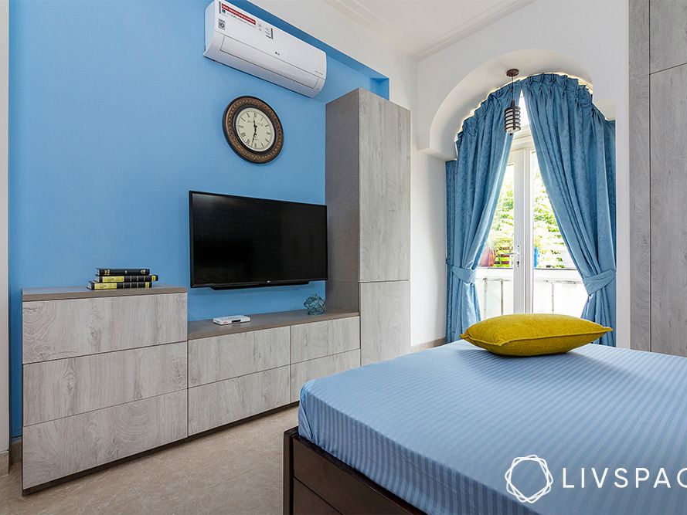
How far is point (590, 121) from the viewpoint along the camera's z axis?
3.26 metres

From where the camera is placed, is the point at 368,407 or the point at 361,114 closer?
the point at 368,407

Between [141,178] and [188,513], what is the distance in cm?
186

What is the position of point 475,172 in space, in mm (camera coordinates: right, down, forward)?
(1415, -913, 4083)

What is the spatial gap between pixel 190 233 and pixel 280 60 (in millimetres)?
1483

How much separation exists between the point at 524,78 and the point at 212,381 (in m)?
3.85

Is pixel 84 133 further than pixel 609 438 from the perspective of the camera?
Yes

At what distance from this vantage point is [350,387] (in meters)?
1.25

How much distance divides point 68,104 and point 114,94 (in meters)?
0.26

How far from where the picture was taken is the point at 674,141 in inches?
91.5

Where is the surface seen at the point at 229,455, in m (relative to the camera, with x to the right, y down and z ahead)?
(-0.60, 1.05, 2.01)

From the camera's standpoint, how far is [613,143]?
3.18 metres

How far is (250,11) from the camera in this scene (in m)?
2.82

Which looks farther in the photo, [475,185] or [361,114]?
[475,185]

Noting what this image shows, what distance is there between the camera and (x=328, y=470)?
1.11 meters

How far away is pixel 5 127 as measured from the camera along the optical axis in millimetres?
1857

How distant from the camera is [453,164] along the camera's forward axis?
4.38 m

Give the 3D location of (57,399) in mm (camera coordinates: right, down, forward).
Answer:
(-1303, 647, 1729)

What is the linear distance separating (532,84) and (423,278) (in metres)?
2.15

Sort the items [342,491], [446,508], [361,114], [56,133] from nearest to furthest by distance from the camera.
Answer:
[446,508]
[342,491]
[56,133]
[361,114]

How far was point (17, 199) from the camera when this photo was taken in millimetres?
1963

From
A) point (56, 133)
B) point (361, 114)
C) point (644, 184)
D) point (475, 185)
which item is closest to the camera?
point (56, 133)

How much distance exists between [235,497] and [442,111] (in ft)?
12.3
